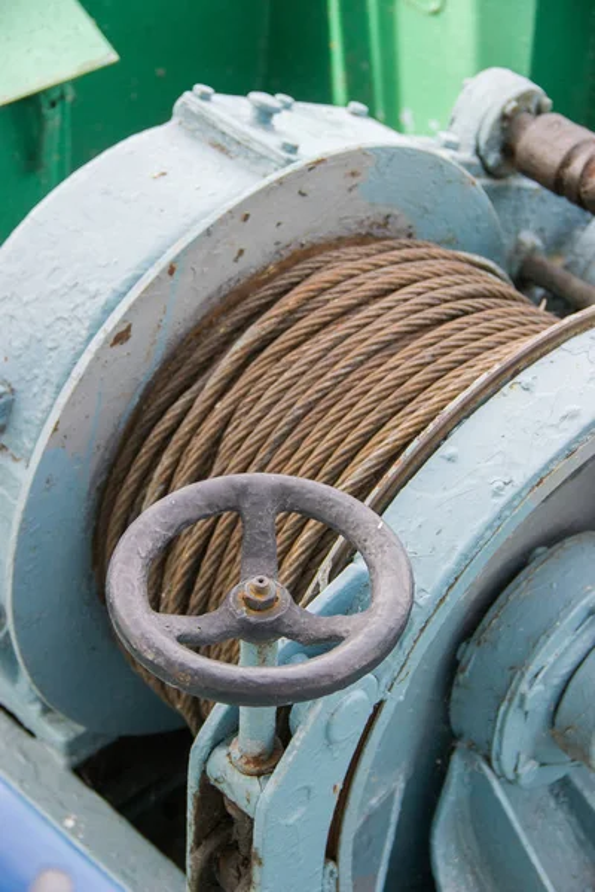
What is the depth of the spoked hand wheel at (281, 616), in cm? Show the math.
Endpoints: (104, 589), (413, 589)
Physical size ≈ 34.6 cm
Size in the image = 413 - 104 = 309 px
Focal length ≈ 1210 px
Distance = focal length * physical size / size in the image = 1210 * 34.6 / 309 = 135.5 cm
